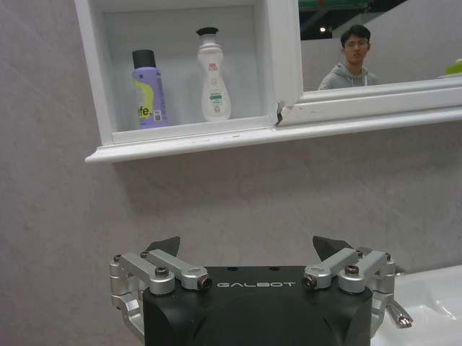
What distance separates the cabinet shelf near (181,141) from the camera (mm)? Roughly 444 mm
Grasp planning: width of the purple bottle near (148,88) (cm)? Roughly 3.7 cm
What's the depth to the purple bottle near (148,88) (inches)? Roughly 17.5 in
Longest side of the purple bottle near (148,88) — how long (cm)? Roughly 12.0 cm
